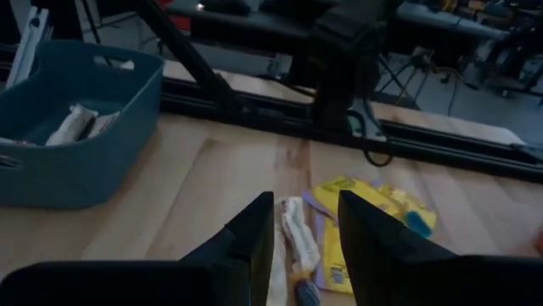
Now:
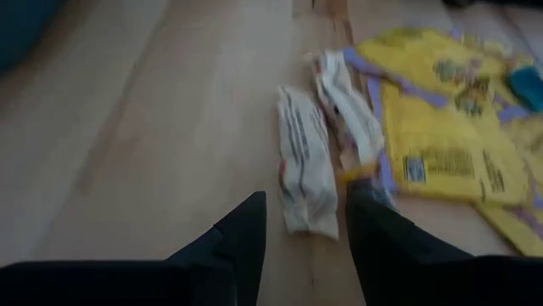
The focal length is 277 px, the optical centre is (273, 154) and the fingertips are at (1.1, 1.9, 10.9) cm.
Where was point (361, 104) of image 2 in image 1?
[307, 234]
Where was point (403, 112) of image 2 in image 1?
[334, 238]
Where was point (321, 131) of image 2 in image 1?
[280, 250]
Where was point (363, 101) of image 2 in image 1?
[309, 231]
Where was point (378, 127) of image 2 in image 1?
[316, 248]
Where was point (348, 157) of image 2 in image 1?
[296, 266]
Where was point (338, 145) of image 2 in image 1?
[292, 258]
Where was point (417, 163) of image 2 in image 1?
[338, 272]
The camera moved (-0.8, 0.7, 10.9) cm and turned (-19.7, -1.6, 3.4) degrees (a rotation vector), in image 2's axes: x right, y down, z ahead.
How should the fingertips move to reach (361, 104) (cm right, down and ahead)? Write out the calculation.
In image 1: (307, 234)
Lens distortion: small
With the camera's turn undone = (307, 234) rotated by (19.7, 1.6, -3.4) degrees = (315, 134)
Shift in x = 315 − 361 = -46 px
Pixels from centre = 315 − 273 = 42 px
Depth = (focal length × move right − pixels from centre × move ahead) ÷ shift = (277 × (-0.8) − 42 × 10.9) ÷ (-46) = (-221.6 − 457.8) ÷ (-46) = -679.4 ÷ (-46) = 14.8 cm
Right of the camera = (x − centre x) × depth ÷ focal length = (361 − 273) × 14.8 ÷ 277 = 4.7 cm
Down from the camera = (y − centre y) × depth ÷ focal length = (104 − 154) × 14.8 ÷ 277 = -2.7 cm
From the fingertips = (right, down, depth) − fingertips = (4.7, -2.7, 14.8) − (1.1, 1.9, 10.9) = (3.6, -4.6, 3.9) cm
Between the fingers? no
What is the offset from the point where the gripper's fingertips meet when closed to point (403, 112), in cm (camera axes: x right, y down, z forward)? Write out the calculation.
In image 1: (334, 238)
Lens distortion: small
With the camera's turn undone = (334, 238) rotated by (19.7, 1.6, -3.4) degrees = (342, 137)
Shift in x = 342 − 403 = -61 px
Pixels from centre = 342 − 273 = 69 px
Depth = (focal length × move right − pixels from centre × move ahead) ÷ shift = (277 × (-0.8) − 69 × 10.9) ÷ (-61) = (-221.6 − 752.1) ÷ (-61) = -973.7 ÷ (-61) = 16.0 cm
Right of the camera = (x − centre x) × depth ÷ focal length = (403 − 273) × 16.0 ÷ 277 = 7.5 cm
Down from the camera = (y − centre y) × depth ÷ focal length = (112 − 154) × 16.0 ÷ 277 = -2.4 cm
From the fingertips = (right, down, depth) − fingertips = (7.5, -2.4, 16.0) − (1.1, 1.9, 10.9) = (6.4, -4.3, 5.1) cm
Between the fingers? no
